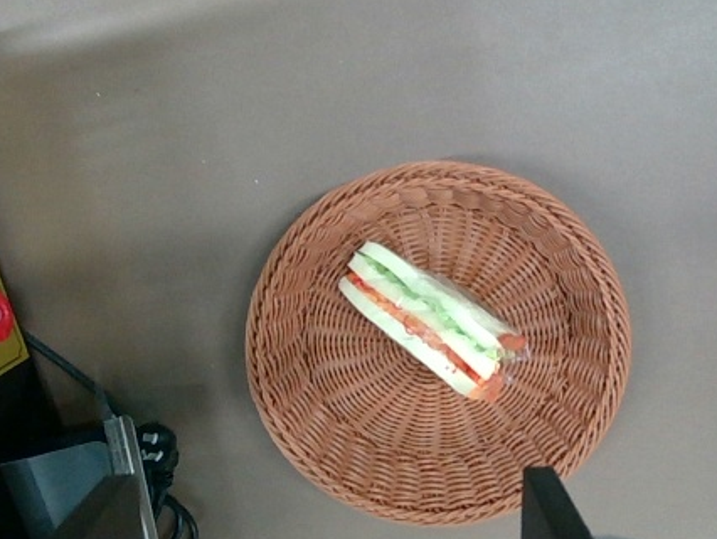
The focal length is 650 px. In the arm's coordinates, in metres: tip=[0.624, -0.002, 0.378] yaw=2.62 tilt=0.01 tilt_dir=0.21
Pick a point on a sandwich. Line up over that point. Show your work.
Sandwich: at (463, 342)
Going straight down, the gripper lands at: (407, 245)
Error right in the image ≈ 0.038 m
Error up in the image ≈ -0.051 m
Image right, in the arm's axes = (cos(yaw), sin(yaw)) = (cos(2.62), sin(2.62)) = (-0.867, 0.498)
Image up, in the arm's axes = (-sin(yaw), cos(yaw)) = (-0.498, -0.867)
Move = error right × image right + error up × image up = 0.038 × (-0.867, 0.498) + (-0.051) × (-0.498, -0.867) = (-0.008, 0.063) m
New position = tip + move = (0.624, -0.002) + (-0.008, 0.063) = (0.616, 0.061) m
Length of the move = √((-0.008)² + 0.063²) = 0.064 m
Already lined up (within 0.02 m)? 0.064 ≥ 0.02, so no
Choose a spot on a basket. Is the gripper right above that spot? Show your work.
Basket: at (374, 430)
Going straight down, the gripper lands at: (407, 245)
Error right in the image ≈ -0.032 m
Error up in the image ≈ -0.159 m
Image right, in the arm's axes = (cos(yaw), sin(yaw)) = (cos(2.62), sin(2.62)) = (-0.867, 0.498)
Image up, in the arm's axes = (-sin(yaw), cos(yaw)) = (-0.498, -0.867)
Move = error right × image right + error up × image up = -0.032 × (-0.867, 0.498) + (-0.159) × (-0.498, -0.867) = (0.107, 0.122) m
New position = tip + move = (0.624, -0.002) + (0.107, 0.122) = (0.731, 0.120) m
Length of the move = √(0.107² + 0.122²) = 0.162 m
Lined up (within 0.02 m)? 0.162 ≥ 0.02, so no
